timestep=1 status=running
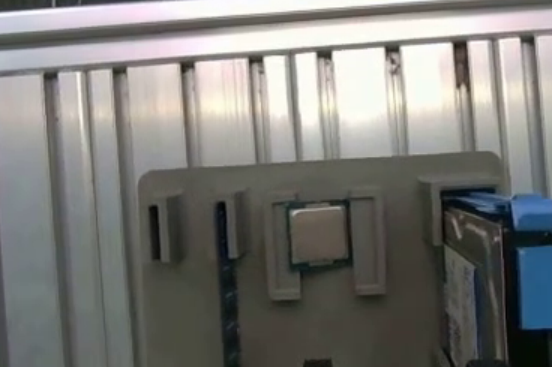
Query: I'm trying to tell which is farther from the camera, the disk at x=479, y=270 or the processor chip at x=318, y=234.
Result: The processor chip.
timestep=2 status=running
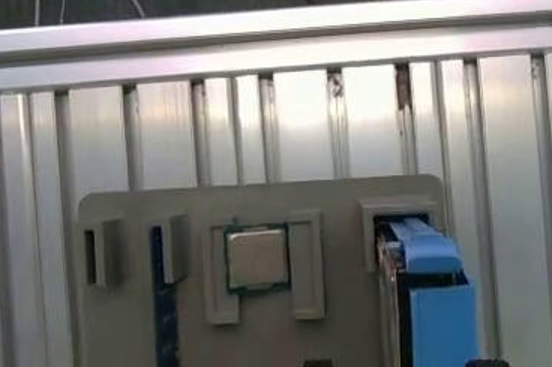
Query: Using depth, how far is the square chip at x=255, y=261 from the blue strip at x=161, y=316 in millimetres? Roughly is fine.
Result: Around 57 millimetres.
